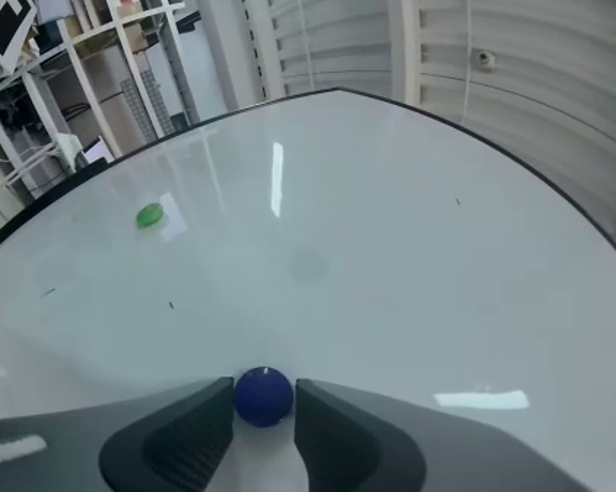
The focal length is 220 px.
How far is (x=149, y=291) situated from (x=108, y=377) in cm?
6.7

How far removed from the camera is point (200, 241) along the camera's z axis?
166 millimetres

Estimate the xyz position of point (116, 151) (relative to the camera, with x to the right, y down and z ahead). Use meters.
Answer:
(-1.631, -0.913, 1.455)

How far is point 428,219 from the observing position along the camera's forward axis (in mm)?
195

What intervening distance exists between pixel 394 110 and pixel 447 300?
0.430 m

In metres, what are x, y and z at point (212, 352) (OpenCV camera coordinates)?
(-0.053, 0.060, 0.108)

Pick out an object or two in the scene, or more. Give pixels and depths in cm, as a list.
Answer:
- small blue magnet (263,397): 9.2 cm
- green magnet (151,215): 18.2 cm

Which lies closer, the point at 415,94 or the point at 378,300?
the point at 378,300

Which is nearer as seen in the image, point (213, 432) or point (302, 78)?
point (213, 432)

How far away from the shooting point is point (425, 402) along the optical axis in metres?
0.096

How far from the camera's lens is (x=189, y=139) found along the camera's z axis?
326 millimetres

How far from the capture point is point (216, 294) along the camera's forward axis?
0.134 meters

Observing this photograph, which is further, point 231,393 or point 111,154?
point 111,154

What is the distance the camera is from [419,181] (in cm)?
23.8

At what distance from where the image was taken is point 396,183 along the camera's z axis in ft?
0.760

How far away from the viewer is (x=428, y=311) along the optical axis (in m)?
0.134

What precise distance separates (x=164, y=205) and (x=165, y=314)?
0.134m

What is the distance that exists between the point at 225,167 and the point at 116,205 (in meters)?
0.144
